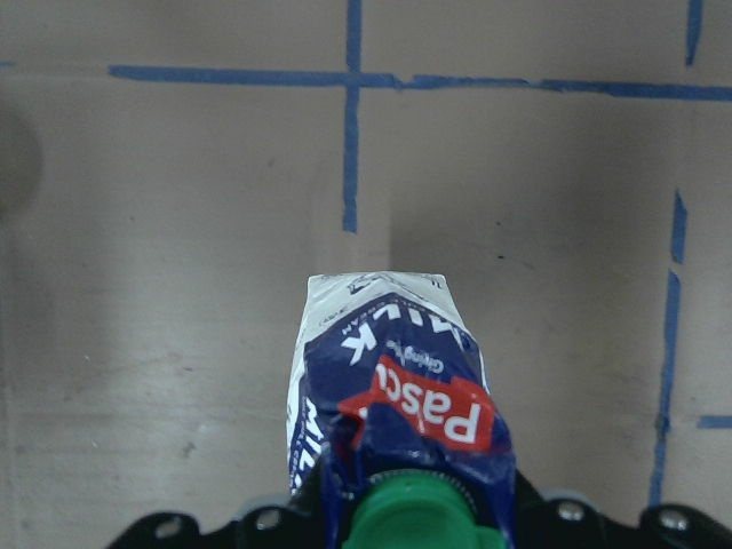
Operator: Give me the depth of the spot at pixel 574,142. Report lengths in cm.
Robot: 37.3
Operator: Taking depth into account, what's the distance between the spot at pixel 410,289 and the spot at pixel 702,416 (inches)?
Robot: 12.4
